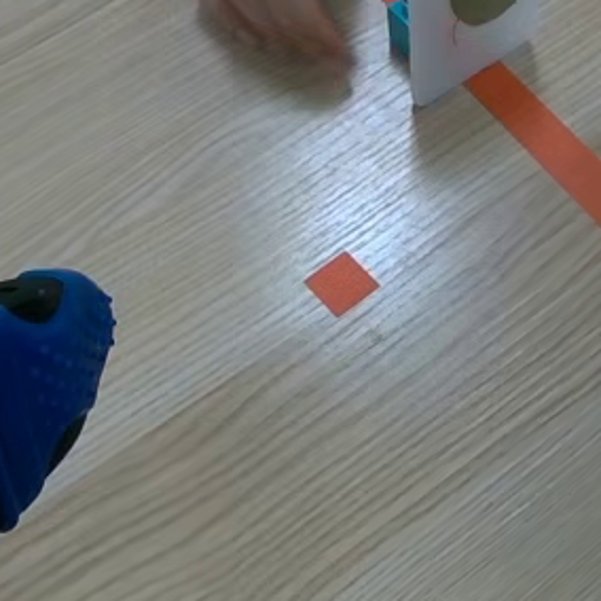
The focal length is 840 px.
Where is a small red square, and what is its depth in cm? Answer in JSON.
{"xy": [341, 282], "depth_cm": 30.9}
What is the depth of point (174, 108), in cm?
34.4
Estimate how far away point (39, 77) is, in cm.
35.5
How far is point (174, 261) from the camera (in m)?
0.316
